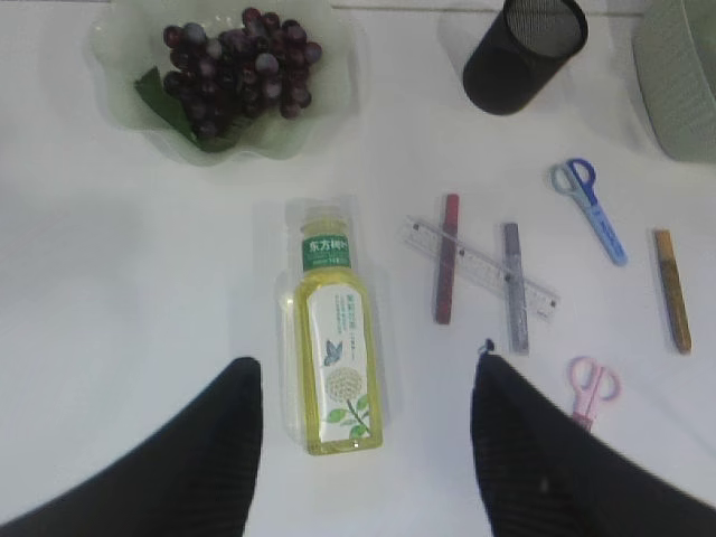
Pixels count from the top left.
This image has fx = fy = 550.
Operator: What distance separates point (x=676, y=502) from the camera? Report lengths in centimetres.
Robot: Looks like 6.8 cm.
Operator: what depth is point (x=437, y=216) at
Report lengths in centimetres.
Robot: That's 53.8 cm.
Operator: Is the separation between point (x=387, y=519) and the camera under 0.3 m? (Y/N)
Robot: N
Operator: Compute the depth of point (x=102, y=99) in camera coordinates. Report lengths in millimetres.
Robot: That's 503 mm.
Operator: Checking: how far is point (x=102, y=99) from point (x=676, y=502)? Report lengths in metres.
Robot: 0.540 m
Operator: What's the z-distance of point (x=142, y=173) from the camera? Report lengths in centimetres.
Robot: About 49.2 cm.
